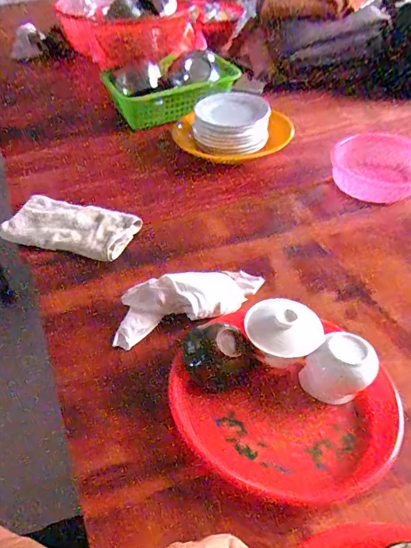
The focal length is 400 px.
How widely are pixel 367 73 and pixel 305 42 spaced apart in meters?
0.18

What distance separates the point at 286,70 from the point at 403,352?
91.7 cm

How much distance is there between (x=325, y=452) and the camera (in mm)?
432

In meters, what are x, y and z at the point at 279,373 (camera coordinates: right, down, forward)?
(0.084, 0.124, 0.476)

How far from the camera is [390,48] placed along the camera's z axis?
3.944ft

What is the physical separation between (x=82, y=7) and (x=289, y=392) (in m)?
1.20

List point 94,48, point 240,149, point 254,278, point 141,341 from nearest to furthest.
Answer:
point 141,341, point 254,278, point 240,149, point 94,48

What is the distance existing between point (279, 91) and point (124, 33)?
1.440ft

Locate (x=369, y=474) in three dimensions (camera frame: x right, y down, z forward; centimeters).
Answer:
(16.6, 21.2, 40.7)

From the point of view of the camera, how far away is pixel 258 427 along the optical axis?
1.495 ft

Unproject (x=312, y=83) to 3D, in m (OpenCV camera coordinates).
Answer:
(0.262, -0.474, 1.252)

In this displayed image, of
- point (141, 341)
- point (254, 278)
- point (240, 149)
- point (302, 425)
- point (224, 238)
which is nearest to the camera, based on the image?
point (302, 425)

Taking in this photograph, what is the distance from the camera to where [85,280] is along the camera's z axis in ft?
2.15

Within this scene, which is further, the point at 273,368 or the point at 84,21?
the point at 84,21

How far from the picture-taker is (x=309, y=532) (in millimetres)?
358

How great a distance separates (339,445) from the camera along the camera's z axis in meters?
0.44

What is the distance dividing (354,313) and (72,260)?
0.45 m

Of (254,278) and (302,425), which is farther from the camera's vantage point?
(254,278)

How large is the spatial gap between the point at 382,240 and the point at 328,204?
0.14 meters

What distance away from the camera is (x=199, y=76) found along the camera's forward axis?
1027 mm

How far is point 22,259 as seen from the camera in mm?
686

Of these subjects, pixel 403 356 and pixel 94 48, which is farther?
pixel 94 48

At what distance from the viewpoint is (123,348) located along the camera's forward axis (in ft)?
1.74
